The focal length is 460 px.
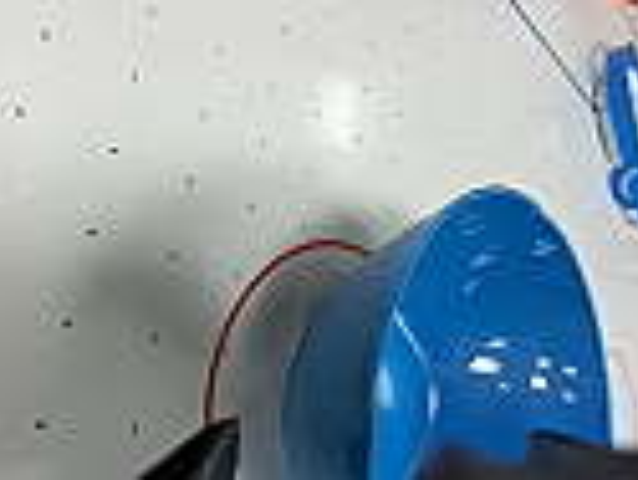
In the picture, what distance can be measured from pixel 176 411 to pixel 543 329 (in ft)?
0.509

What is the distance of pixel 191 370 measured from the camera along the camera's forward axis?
0.140m

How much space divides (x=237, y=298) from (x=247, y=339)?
0.014 m

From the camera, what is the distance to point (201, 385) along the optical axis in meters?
0.142

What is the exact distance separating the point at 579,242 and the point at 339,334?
335 mm

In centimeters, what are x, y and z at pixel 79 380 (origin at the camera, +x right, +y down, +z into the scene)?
(-6.3, 3.7, 11.9)

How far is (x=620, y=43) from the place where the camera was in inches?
21.81

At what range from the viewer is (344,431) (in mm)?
112

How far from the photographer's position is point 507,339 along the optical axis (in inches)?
8.20

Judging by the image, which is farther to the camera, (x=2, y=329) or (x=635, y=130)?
(x=635, y=130)

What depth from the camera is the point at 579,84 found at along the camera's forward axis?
43.4 centimetres

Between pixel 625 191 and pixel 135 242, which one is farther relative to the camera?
pixel 625 191

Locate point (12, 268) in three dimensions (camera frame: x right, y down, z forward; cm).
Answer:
(-7.6, 0.7, 11.1)

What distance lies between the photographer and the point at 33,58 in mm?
119

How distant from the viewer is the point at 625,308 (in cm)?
45.9

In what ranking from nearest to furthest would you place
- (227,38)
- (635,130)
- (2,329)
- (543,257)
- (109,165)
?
1. (2,329)
2. (109,165)
3. (227,38)
4. (543,257)
5. (635,130)

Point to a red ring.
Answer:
(257,273)
